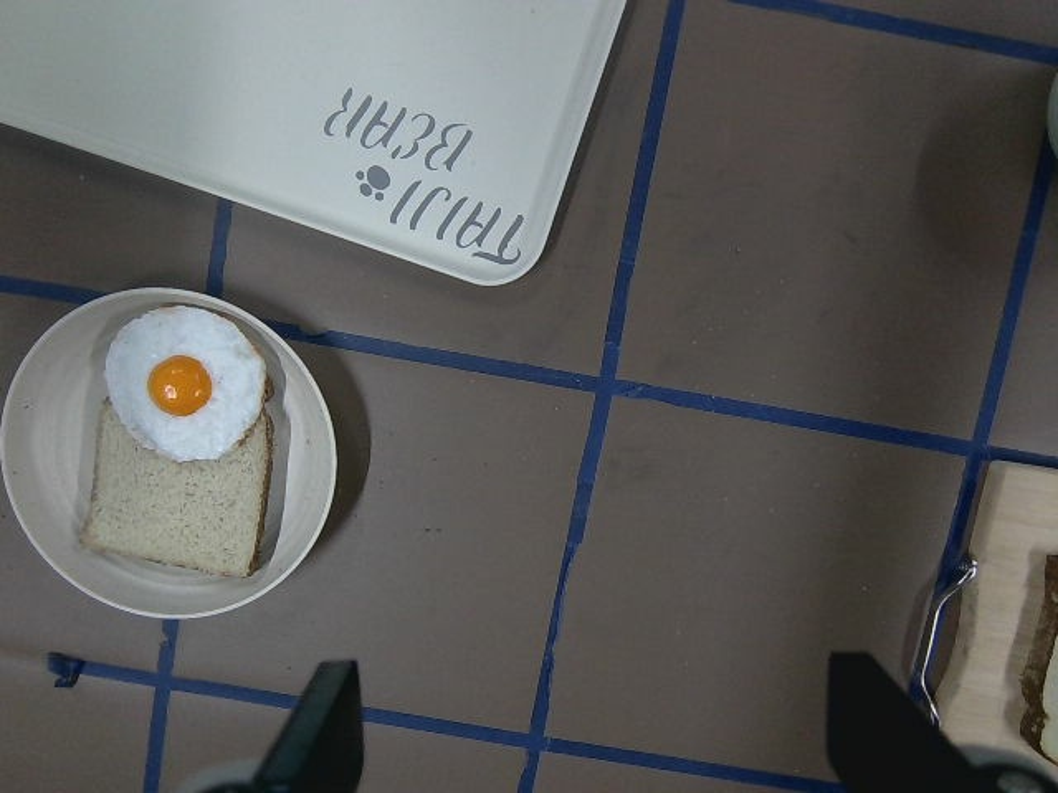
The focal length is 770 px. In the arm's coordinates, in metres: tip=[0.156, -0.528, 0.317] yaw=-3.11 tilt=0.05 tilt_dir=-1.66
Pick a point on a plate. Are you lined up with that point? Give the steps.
Plate: at (57, 395)
Going straight down, the gripper lands at: (550, 459)
Gap right in the picture ≈ -0.298 m
Gap up in the picture ≈ 0.045 m
Picture right, in the arm's axes = (cos(yaw), sin(yaw)) = (cos(-3.11), sin(-3.11)) = (-1.000, -0.032)
Picture up, in the arm's axes = (-sin(yaw), cos(yaw)) = (0.032, -1.000)
Move = gap right × picture right + gap up × picture up = -0.298 × (-1.000, -0.032) + 0.045 × (0.032, -1.000) = (0.299, -0.035) m
New position = tip + move = (0.156, -0.528) + (0.299, -0.035) = (0.455, -0.563) m
Length of the move = √(0.299² + (-0.035)²) = 0.301 m
Lined up (within 0.02 m)? 0.301 ≥ 0.02, so no
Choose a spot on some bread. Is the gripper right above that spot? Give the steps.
Bread: at (192, 516)
Going straight down, the gripper lands at: (550, 459)
Gap right in the picture ≈ -0.217 m
Gap up in the picture ≈ -0.029 m
Picture right, in the arm's axes = (cos(yaw), sin(yaw)) = (cos(-3.11), sin(-3.11)) = (-1.000, -0.032)
Picture up, in the arm's axes = (-sin(yaw), cos(yaw)) = (0.032, -1.000)
Move = gap right × picture right + gap up × picture up = -0.217 × (-1.000, -0.032) + (-0.029) × (0.032, -1.000) = (0.216, 0.036) m
New position = tip + move = (0.156, -0.528) + (0.216, 0.036) = (0.372, -0.492) m
Length of the move = √(0.216² + 0.036²) = 0.219 m
Lined up (within 0.02 m)? 0.219 ≥ 0.02, so no
